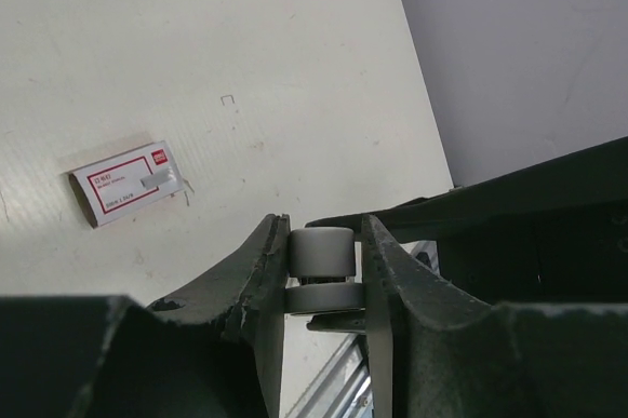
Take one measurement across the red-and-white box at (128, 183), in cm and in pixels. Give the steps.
True size ~ 3.8 cm
Edge pixels: (116, 155), (139, 208)
Size in the image = sqrt((139 - 116)**2 + (208 - 155)**2) = 58 px
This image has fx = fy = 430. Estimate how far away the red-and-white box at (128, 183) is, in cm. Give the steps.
Depth = focal length * true size / size in the image = 430 * 3.8 / 58 = 28.2 cm
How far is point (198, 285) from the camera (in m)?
0.084
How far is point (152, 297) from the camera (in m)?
0.303
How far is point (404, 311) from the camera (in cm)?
6.7
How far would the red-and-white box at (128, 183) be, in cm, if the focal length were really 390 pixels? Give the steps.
Depth = focal length * true size / size in the image = 390 * 3.8 / 58 = 25.6 cm
